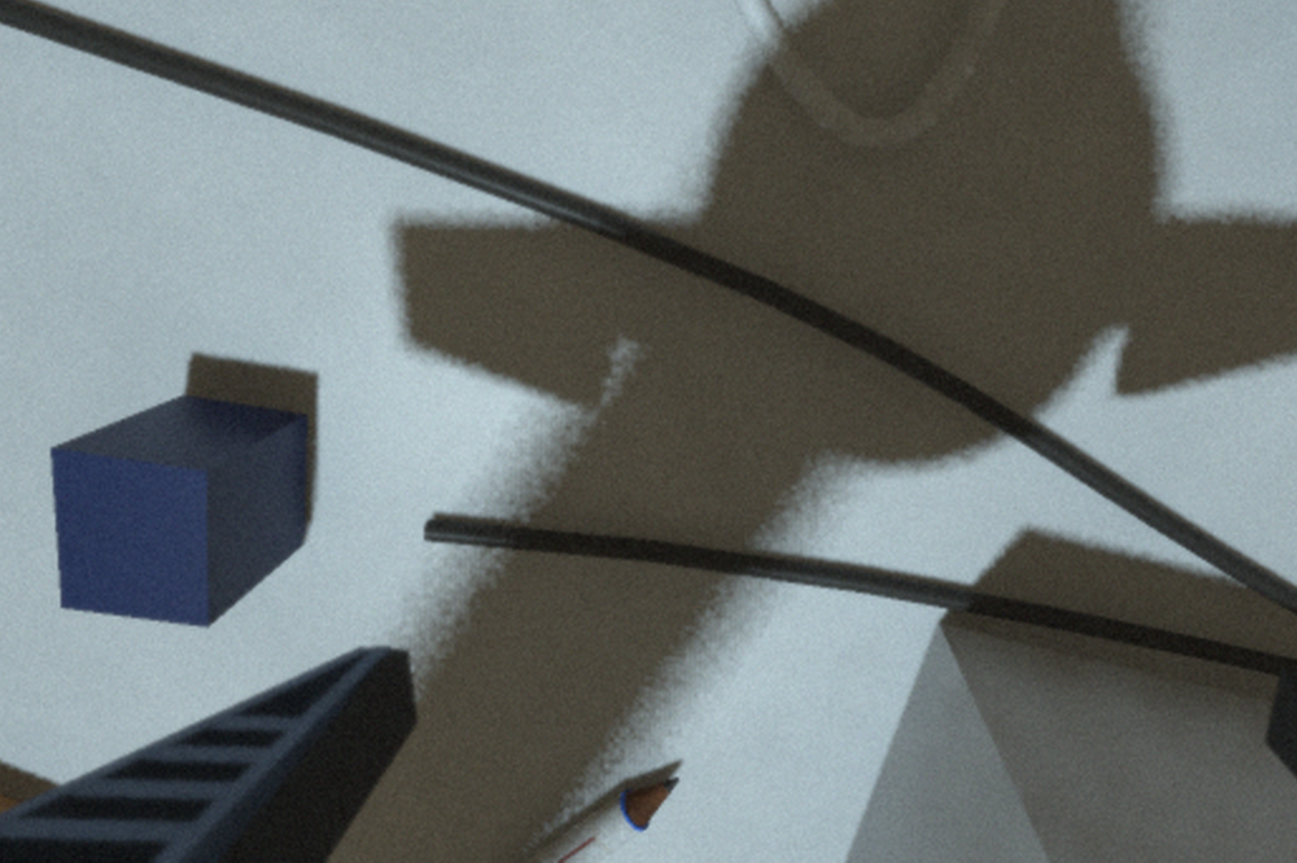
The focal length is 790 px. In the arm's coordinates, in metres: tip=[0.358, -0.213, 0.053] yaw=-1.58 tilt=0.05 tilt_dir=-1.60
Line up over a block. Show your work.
Block: pixel (177, 508)
Where the gripper would land: (792, 468)
Gap right in the picture ≈ -0.098 m
Gap up in the picture ≈ 0.005 m (measured in the arm's xy plane; from this camera angle, the point appears below the landing spot)
Picture right, in the arm's axes = (cos(yaw), sin(yaw)) = (cos(-1.58), sin(-1.58)) = (-0.009, -1.000)
Picture up, in the arm's axes = (-sin(yaw), cos(yaw)) = (1.000, -0.009)
Move = gap right × picture right + gap up × picture up = -0.098 × (-0.009, -1.000) + 0.005 × (1.000, -0.009) = (0.006, 0.098) m
Target = tip + move = (0.358, -0.213) + (0.006, 0.098) = (0.364, -0.115) m
Length of the move = √(0.006² + 0.098²) = 0.098 m
Already lined up (within 0.02 m)? 0.098 ≥ 0.02, so no
